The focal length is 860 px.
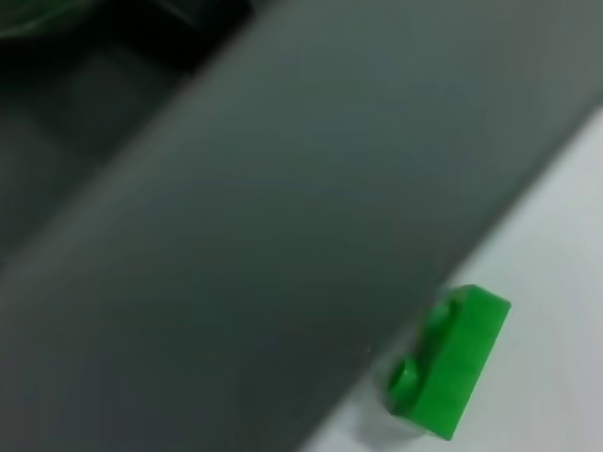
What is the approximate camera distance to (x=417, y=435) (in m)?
0.188

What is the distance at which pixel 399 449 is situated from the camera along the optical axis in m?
0.187

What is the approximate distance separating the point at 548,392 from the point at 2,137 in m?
0.131

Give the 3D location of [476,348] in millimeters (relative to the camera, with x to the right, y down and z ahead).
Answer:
(36, 25, 179)

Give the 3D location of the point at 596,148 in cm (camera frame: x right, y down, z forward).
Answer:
(6.9, -1.8, 20.4)

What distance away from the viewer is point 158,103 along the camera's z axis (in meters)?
0.182

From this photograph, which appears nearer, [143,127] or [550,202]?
[143,127]

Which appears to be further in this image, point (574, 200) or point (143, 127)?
point (574, 200)

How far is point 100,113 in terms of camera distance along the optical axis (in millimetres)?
181

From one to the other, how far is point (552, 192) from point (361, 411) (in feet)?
0.221

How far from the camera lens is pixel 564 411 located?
19.4 cm

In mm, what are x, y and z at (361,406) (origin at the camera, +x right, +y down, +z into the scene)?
(13, 39, 187)

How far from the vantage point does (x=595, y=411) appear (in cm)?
19.5

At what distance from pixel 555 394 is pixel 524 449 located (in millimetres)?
14

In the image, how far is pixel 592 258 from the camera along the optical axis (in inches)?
7.89

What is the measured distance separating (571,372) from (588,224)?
34 mm

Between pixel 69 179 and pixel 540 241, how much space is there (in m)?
0.106

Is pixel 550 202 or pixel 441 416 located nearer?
pixel 441 416

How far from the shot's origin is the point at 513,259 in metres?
0.197

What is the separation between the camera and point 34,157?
0.177m
